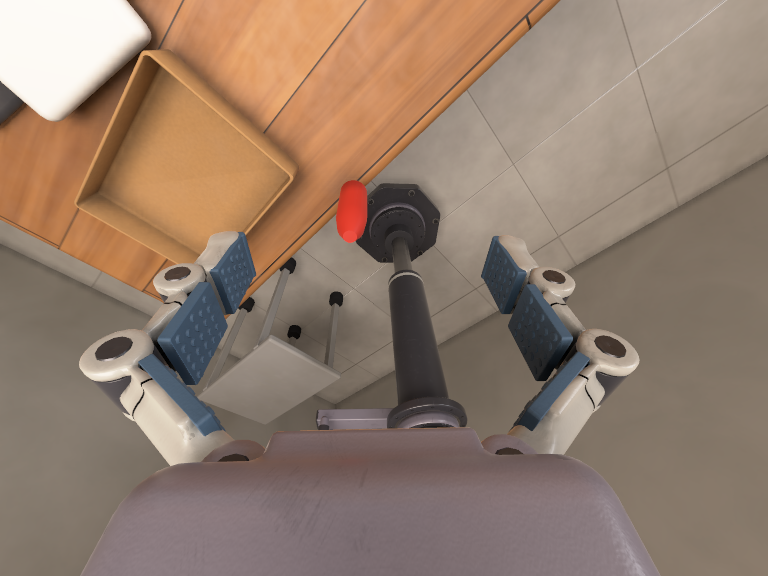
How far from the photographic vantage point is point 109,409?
1.285m

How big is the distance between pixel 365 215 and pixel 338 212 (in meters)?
0.037

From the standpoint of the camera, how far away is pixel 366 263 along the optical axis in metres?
1.463

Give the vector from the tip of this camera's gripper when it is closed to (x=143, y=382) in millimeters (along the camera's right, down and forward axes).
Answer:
(-51, 38, -67)

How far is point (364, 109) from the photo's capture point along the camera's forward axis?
424 mm

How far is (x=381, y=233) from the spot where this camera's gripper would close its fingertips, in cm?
111.9

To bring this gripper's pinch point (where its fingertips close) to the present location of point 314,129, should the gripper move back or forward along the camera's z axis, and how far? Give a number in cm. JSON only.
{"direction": "forward", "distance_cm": 29.8}

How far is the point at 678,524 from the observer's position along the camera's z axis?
0.851 metres

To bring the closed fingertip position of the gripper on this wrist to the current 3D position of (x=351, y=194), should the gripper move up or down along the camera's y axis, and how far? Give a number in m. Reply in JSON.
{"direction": "up", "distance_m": 0.120}

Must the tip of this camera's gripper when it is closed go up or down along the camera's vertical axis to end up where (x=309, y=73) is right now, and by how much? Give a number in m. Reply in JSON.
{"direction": "up", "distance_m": 0.263}

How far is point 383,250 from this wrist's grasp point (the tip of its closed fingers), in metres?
1.161

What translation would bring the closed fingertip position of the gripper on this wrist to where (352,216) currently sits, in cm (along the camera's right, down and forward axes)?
(-3.5, -7.8, 25.8)

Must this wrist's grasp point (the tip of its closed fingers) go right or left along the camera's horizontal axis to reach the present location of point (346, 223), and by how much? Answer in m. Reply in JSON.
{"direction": "left", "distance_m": 0.042}

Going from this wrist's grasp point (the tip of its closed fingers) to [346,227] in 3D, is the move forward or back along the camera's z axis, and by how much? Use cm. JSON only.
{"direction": "forward", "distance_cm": 25.0}

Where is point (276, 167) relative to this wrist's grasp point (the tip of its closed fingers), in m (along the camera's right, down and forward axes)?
(-0.158, -0.168, 0.325)

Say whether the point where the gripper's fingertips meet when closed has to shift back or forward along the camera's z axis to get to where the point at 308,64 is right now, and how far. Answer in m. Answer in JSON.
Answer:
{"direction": "forward", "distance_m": 0.250}

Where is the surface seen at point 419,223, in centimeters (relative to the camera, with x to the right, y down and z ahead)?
(14.2, -25.8, 121.7)

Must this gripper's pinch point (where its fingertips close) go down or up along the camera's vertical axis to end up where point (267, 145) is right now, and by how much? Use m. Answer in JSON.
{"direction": "up", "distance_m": 0.181}

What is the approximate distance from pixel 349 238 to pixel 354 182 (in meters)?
0.133
